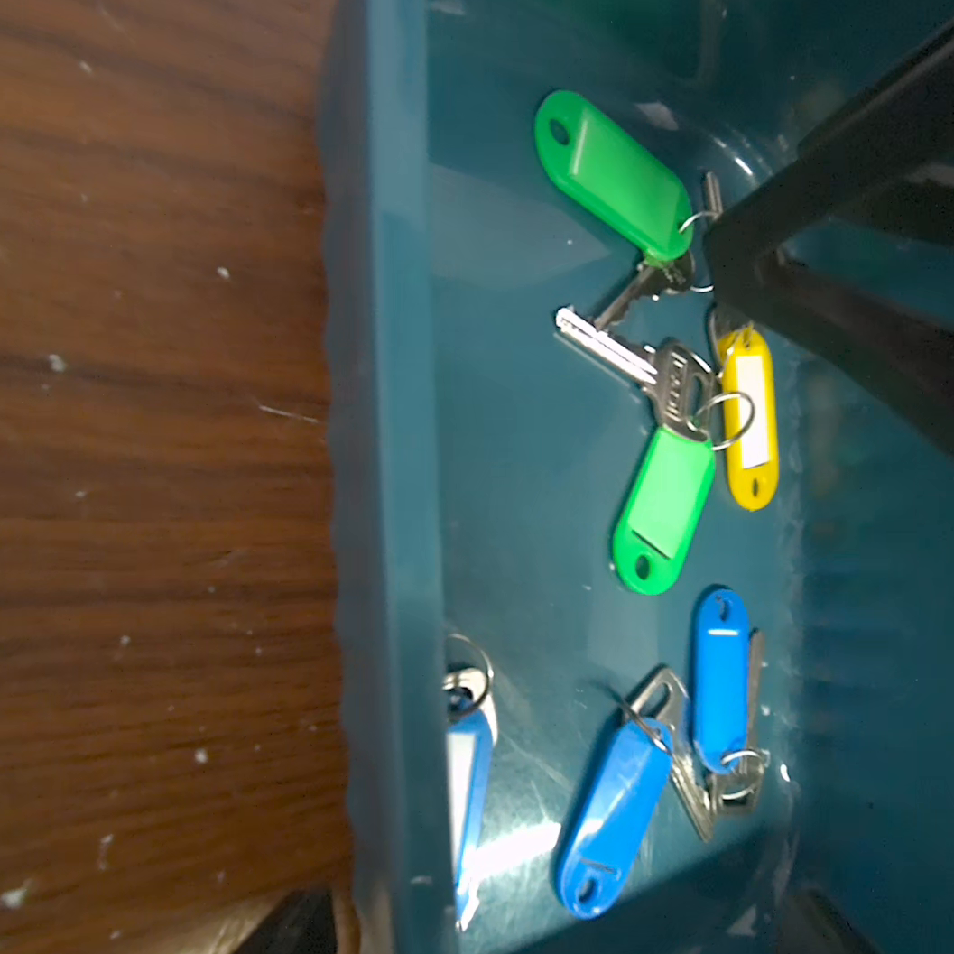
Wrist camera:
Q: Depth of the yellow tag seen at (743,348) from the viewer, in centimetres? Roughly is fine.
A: 18 centimetres
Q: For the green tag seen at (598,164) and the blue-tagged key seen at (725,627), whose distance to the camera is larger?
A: The blue-tagged key
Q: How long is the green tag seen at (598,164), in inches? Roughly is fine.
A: 2 inches
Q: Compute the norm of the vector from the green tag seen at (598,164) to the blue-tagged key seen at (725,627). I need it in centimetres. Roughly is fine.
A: 12 centimetres
